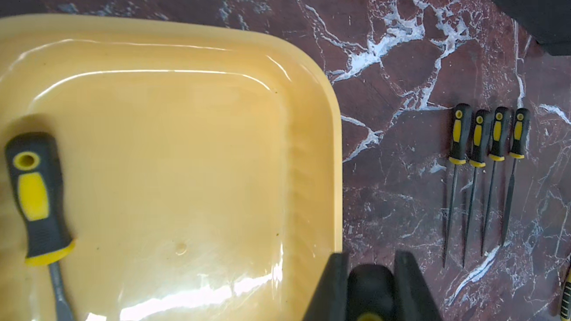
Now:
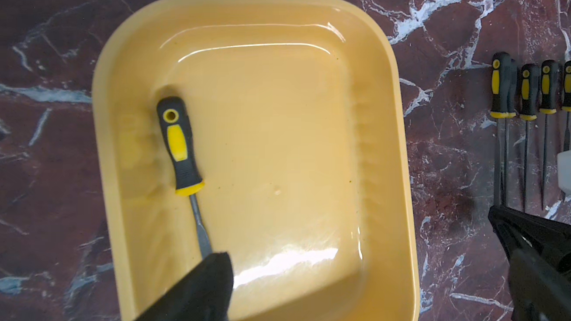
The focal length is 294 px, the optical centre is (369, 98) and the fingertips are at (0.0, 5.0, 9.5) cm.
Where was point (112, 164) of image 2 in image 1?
out of view
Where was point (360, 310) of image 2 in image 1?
out of view
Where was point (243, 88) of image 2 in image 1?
[147, 123]
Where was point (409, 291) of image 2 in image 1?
out of view
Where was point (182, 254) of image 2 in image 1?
out of view
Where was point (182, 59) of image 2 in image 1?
[60, 83]
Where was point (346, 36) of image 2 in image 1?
[285, 74]
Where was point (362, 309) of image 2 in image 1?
out of view
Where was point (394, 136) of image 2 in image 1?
[329, 190]
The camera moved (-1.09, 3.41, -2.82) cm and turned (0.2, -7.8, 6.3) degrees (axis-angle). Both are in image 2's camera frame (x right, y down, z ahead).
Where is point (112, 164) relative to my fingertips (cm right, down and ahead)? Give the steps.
Same point in image 1: out of view, so can't triangulate
Depth by eye ≈ 13.6 cm
Right of the camera ≈ -12.0 cm
Down from the camera ≈ 2.9 cm
From the fingertips = (right, down, depth) - fingertips = (-12.0, 2.9, 13.6) - (0.0, 5.0, 9.5) = (-12.0, -2.1, 4.1) cm
Is that point where the fingertips would close? no
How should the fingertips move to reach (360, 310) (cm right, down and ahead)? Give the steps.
Same point in image 1: out of view, so can't triangulate
Depth by eye ≈ 24.1 cm
Right of the camera ≈ -0.8 cm
Down from the camera ≈ 16.3 cm
From the fingertips = (right, down, depth) - fingertips = (-0.8, 16.3, 24.1) - (0.0, 5.0, 9.5) = (-0.8, 11.3, 14.6) cm
Is that point where the fingertips would close? no
